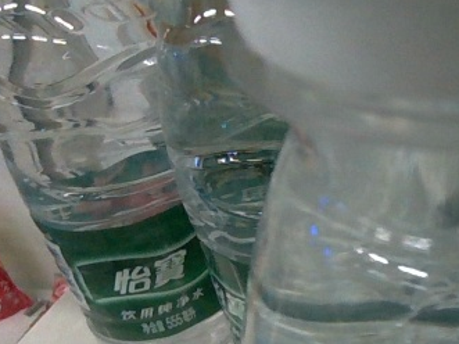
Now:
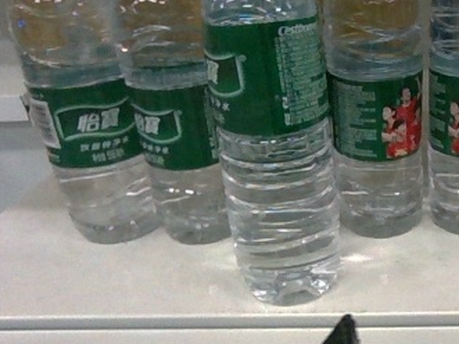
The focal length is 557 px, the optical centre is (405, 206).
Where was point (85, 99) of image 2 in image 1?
[121, 245]
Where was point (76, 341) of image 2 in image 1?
out of view
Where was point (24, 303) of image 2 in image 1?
out of view
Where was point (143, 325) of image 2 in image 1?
out of view
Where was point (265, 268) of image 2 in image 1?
out of view
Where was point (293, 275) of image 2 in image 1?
out of view
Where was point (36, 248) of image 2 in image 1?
out of view
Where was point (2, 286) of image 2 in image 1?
out of view
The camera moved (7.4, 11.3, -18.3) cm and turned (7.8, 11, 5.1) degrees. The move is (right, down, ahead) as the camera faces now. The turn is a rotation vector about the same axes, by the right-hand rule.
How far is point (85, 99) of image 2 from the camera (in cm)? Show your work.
Match in image 1: (121, 245)
Lens distortion: small
Corrected for the turn = (121, 245) rotated by (-7.8, -11, -5.1) degrees = (-31, 368)
Disparity in y = 368 - 99 = 269 px
Pixels from centre = 368 - 206 = 162 px
Depth = (focal length · move down - pixels from centre · move ahead) / disparity = (557 · 11.3 - 162 · (-18.3)) / 269 = (6294.1 - (-2964.6)) / 269 = 9258.7 / 269 = 34.4 cm
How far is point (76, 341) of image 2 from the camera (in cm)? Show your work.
Match in image 1: out of view, so can't triangulate
Depth ≈ 32.1 cm
